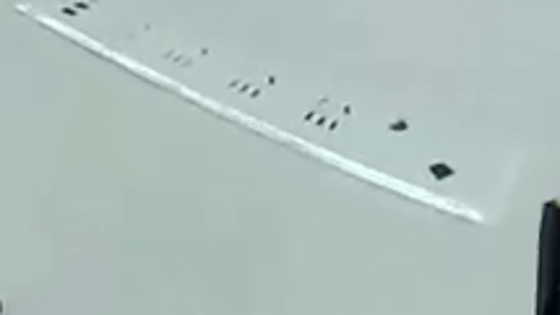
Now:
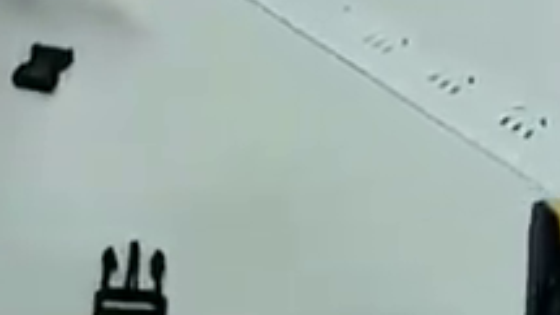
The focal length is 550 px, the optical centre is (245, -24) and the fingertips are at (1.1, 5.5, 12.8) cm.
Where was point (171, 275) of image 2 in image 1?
[6, 312]
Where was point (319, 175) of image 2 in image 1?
[131, 197]
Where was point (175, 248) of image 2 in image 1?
[10, 287]
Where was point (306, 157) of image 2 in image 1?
[117, 181]
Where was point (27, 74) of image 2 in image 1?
out of view
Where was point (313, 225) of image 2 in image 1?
[132, 245]
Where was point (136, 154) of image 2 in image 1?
out of view
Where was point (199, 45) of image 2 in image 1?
[10, 83]
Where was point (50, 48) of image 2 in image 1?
out of view
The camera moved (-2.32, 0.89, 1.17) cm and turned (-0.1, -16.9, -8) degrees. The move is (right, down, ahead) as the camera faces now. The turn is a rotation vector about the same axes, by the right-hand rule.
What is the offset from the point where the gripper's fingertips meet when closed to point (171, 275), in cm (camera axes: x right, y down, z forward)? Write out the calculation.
Same point in image 1: (6, 312)
Lens distortion: too large to triangulate
Estimated depth ≈ 14.3 cm
Right of the camera ≈ -2.2 cm
Down from the camera ≈ 8.8 cm
From the fingertips = (right, down, depth) - fingertips = (-2.2, 8.8, 14.3) - (1.1, 5.5, 12.8) = (-3.3, 3.3, 1.5) cm
Between the fingers? no
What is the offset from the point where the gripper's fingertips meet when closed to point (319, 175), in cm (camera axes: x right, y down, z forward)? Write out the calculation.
Same point in image 1: (131, 197)
Lens distortion: too large to triangulate
Estimated depth ≈ 18.7 cm
Right of the camera ≈ 2.6 cm
Down from the camera ≈ 7.2 cm
From the fingertips = (right, down, depth) - fingertips = (2.6, 7.2, 18.7) - (1.1, 5.5, 12.8) = (1.5, 1.7, 5.9) cm
Between the fingers? no
